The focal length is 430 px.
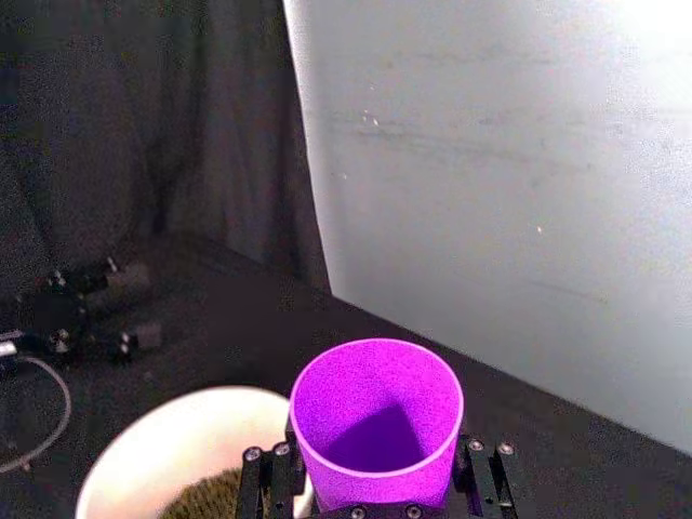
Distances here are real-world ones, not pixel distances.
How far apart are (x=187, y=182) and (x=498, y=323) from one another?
26.05 inches

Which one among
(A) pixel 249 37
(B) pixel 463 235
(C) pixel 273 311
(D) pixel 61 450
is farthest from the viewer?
(A) pixel 249 37

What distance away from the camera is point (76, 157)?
0.732 metres

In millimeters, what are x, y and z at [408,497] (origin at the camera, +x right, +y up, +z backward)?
(18, -67, -119)

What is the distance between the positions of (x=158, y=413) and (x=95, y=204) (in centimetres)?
62.4

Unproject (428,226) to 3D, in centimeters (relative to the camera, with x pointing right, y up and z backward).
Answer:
(15.5, 6.3, -79.4)

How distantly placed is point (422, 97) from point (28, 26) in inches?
24.27

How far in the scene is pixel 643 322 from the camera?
0.595m

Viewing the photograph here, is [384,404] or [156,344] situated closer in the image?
[384,404]

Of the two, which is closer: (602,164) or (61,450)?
(61,450)

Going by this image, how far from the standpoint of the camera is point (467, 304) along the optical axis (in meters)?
0.795

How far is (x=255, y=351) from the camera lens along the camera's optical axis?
18.86 inches

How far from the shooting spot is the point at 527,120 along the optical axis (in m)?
0.610

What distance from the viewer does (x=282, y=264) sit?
0.948 m

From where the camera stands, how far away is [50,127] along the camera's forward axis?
0.696 meters

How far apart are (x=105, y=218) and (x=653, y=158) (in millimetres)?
875

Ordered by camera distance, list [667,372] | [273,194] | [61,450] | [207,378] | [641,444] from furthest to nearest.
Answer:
[273,194] → [667,372] → [207,378] → [61,450] → [641,444]

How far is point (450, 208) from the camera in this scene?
74.8 centimetres

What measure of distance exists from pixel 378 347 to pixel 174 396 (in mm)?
346

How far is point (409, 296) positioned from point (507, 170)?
0.342m

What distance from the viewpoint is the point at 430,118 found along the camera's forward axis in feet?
2.345

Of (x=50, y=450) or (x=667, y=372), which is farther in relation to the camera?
(x=667, y=372)

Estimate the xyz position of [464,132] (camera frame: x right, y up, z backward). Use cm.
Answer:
(19.1, 20.5, -68.1)
